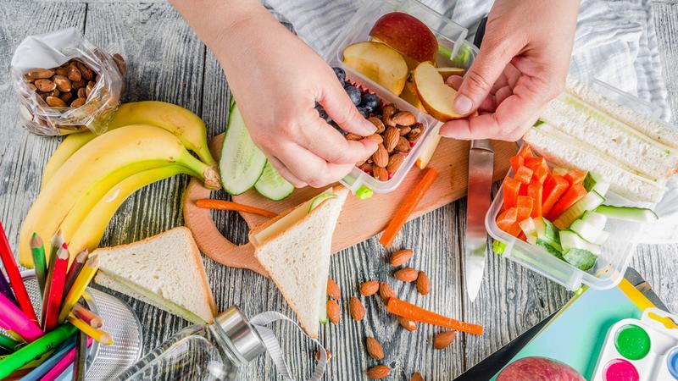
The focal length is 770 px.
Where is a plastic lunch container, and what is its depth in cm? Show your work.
Pixel: (612, 245)
Opposite edges: (552, 279), (646, 103)
Apparent span = √((646 − 552)² + (279 − 103)²) = 200 px
Actual span ≈ 18.1 cm
Depth = focal length × actual span / apparent span = 770 × 18.1 / 200 = 69.7 cm
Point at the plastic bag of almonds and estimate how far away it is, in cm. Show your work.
Pixel: (65, 83)
Opposite edges: (12, 59), (117, 106)
Apparent span = √((117 − 12)² + (106 − 59)²) = 115 px
Actual span ≈ 10.4 cm
Depth = focal length × actual span / apparent span = 770 × 10.4 / 115 = 69.6 cm
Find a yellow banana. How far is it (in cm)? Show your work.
Pixel: (102, 167)
Opposite edges: (22, 224), (175, 136)
Apparent span = √((175 − 22)² + (224 − 136)²) = 177 px
Actual span ≈ 15.4 cm
Depth = focal length × actual span / apparent span = 770 × 15.4 / 177 = 67.0 cm
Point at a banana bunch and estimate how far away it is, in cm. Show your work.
Pixel: (113, 171)
Opposite edges: (19, 237), (198, 117)
Apparent span = √((198 − 19)² + (237 − 117)²) = 216 px
Actual span ≈ 19.4 cm
Depth = focal length × actual span / apparent span = 770 × 19.4 / 216 = 69.2 cm
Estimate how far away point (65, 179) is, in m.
0.670
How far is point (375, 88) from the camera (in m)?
0.697
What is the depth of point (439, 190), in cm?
74.4
